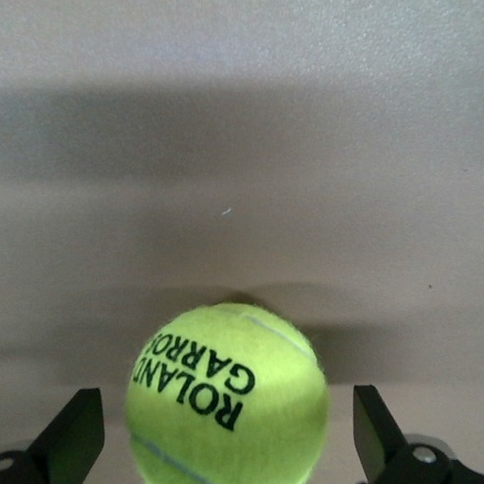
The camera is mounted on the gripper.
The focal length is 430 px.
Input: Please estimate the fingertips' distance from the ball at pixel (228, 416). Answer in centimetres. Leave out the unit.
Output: 5.1
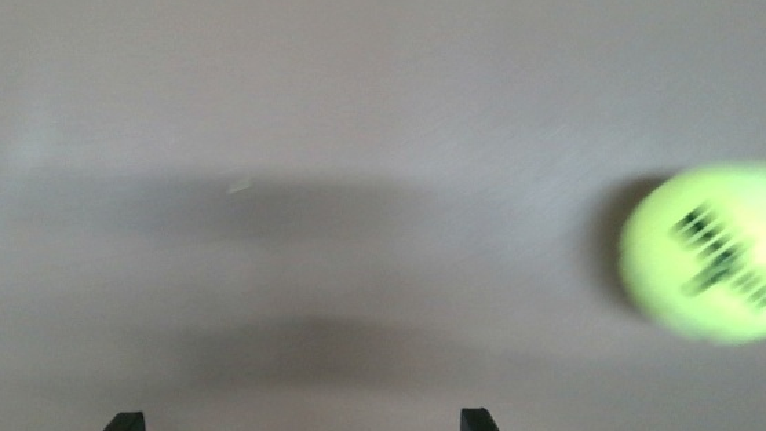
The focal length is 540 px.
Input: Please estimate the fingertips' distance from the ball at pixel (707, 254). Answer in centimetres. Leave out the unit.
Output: 16.4
